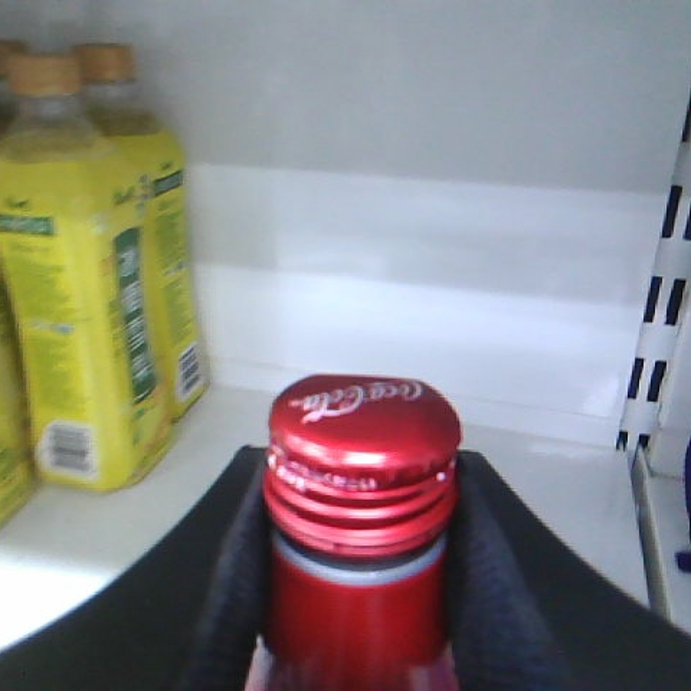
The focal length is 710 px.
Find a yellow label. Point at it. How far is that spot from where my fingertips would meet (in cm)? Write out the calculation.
Where the fingertips would meet: pixel (365, 500), depth ≈ 12.0 cm
Yellow label: pixel (64, 216), depth ≈ 31.5 cm
Ahead = object depth − fingertip depth = 31.5 − 12.0 = 19.5 cm
Right of the fingertips ≈ -13.4 cm
Down from the fingertips ≈ -7.8 cm
Distance = √(ahead² + right² + down²) = √(19.5² + (-13.4)² + (-7.8)²) = 24.9 cm
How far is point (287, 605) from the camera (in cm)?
10.2
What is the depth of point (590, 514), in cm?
37.4
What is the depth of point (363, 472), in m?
0.092
